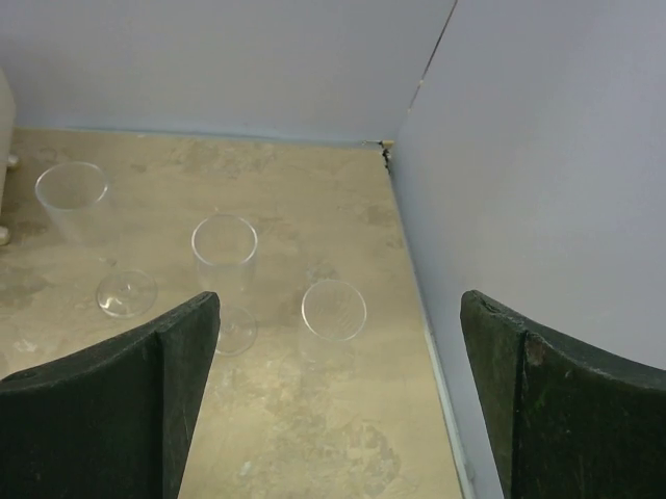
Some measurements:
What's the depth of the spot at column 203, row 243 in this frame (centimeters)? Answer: Approximately 34.8 centimeters.
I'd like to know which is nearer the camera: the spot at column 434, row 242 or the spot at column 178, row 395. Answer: The spot at column 178, row 395.
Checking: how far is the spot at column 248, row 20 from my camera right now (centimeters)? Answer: Approximately 55.3 centimeters.
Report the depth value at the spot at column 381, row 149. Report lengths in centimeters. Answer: Approximately 76.8 centimeters.
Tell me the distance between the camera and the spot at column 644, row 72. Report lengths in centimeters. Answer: Approximately 30.8 centimeters.
